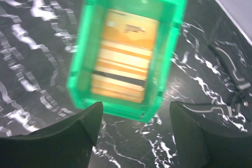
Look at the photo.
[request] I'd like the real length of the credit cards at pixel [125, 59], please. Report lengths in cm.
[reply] About 13.9 cm, I think.
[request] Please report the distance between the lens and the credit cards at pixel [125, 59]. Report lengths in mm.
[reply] That's 250 mm.
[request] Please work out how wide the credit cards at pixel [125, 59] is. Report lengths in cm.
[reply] I'd say 8.5 cm.
